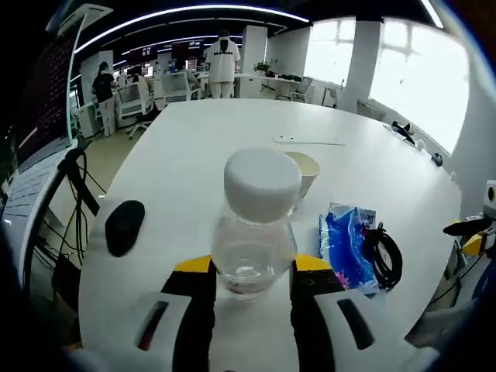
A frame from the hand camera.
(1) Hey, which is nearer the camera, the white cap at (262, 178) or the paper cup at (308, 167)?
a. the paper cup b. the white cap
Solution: b
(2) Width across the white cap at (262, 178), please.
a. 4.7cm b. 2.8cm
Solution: b
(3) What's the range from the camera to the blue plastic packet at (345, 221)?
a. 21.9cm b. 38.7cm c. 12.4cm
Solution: a
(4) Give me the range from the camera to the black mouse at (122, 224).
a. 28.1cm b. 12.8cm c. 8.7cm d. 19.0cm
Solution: d
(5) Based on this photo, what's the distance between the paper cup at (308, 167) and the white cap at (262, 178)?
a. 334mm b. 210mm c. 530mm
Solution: b
